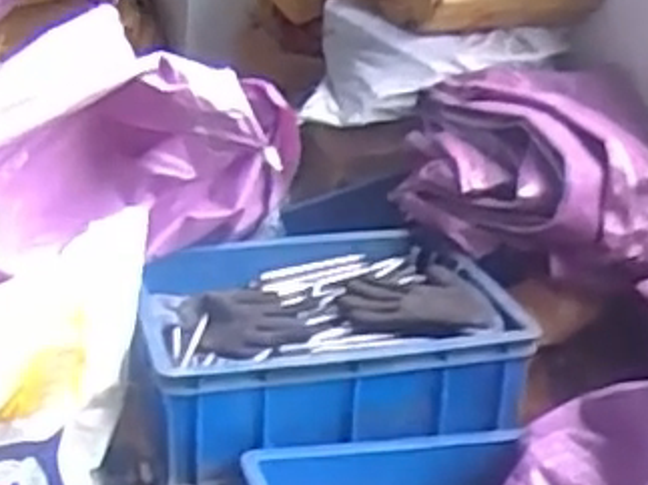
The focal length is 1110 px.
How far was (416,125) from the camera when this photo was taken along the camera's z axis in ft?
5.028

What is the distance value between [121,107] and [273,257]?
0.340 meters

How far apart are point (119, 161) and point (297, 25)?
68.8cm

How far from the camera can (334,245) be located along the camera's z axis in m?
1.382

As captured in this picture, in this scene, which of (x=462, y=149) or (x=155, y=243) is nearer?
(x=155, y=243)

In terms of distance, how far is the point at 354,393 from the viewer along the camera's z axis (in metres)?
1.113

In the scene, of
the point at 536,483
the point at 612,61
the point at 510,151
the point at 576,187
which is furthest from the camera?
the point at 612,61

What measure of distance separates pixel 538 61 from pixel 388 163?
25.6 centimetres

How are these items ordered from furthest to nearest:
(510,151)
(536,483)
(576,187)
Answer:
(510,151), (576,187), (536,483)

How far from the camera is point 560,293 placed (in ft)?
4.430

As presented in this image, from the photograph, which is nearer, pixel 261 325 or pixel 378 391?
pixel 378 391

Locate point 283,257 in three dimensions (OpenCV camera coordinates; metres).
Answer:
(-0.049, 0.018, 1.359)

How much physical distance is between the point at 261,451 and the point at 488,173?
0.437 m

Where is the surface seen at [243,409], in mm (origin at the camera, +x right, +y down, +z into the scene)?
(-79, 163, 1095)

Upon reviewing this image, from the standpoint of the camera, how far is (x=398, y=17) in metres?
1.662

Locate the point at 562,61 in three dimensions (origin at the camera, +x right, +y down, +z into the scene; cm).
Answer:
(34.0, -26.0, 161.5)

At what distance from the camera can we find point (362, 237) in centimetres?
139.0

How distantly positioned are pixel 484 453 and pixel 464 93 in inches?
19.87

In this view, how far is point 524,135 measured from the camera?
135.1cm

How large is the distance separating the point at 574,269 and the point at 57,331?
59.0cm

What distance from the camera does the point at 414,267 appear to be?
4.332 ft

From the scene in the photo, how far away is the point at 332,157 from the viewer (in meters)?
1.609
